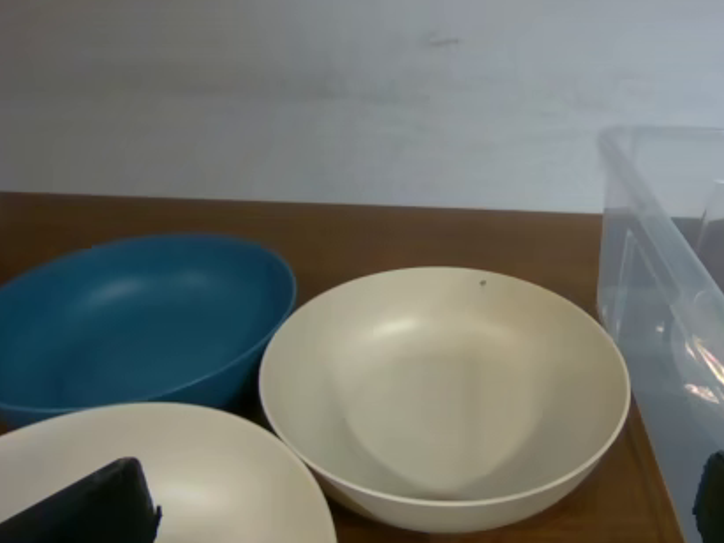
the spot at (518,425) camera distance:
33 cm
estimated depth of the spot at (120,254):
47 cm
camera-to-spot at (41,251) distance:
57 cm
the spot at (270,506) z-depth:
25 cm
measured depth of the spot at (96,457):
28 cm
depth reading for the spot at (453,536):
27 cm
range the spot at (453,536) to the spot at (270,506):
9 cm
